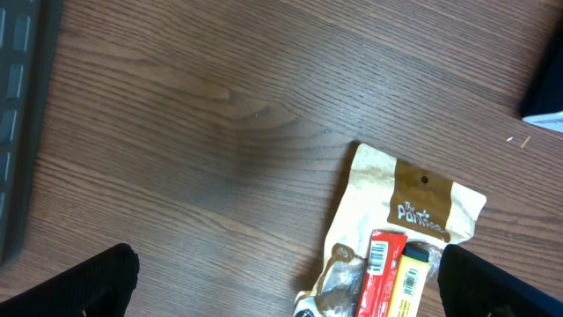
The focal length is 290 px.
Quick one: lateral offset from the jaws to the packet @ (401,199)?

Should be 0.110 m right.

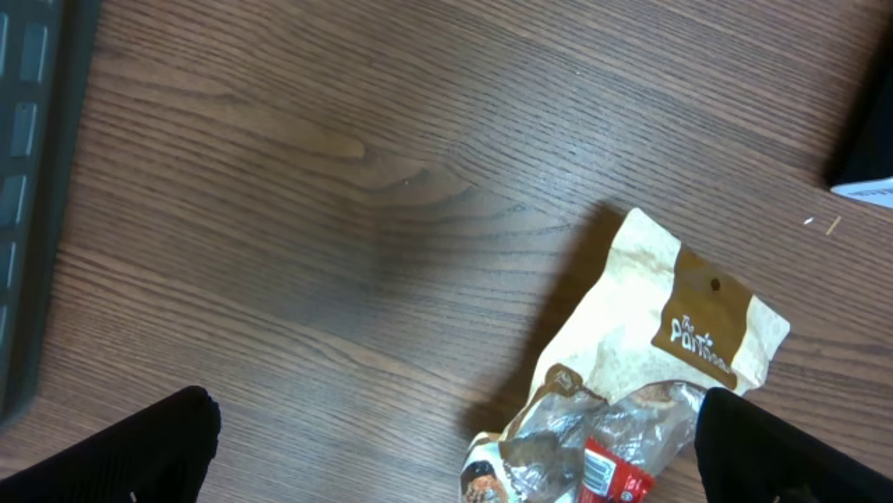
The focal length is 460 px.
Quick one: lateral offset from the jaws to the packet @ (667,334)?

Should be 0.125 m right.

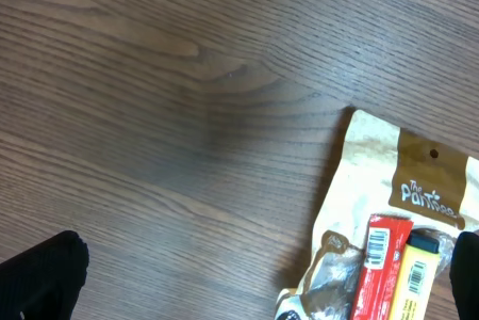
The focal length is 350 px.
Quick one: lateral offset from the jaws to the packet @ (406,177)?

Should be 0.110 m right.

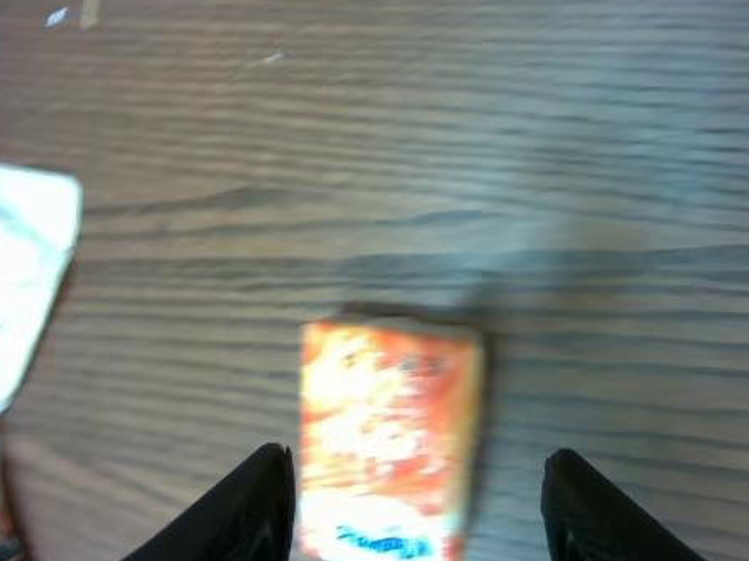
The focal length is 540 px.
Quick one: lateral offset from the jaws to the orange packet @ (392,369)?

Should be 0.009 m left.

